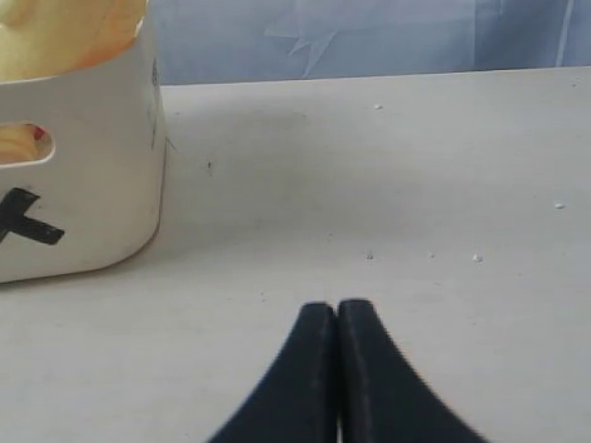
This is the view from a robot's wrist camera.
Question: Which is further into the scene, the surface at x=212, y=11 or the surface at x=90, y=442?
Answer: surface at x=212, y=11

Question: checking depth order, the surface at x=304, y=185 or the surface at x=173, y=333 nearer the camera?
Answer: surface at x=173, y=333

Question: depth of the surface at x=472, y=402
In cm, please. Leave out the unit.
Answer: 33.2

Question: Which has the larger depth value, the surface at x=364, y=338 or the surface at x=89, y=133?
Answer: surface at x=89, y=133

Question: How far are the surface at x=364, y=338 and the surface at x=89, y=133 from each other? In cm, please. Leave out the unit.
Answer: 31.1

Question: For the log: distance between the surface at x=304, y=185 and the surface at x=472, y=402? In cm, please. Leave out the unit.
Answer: 23.6

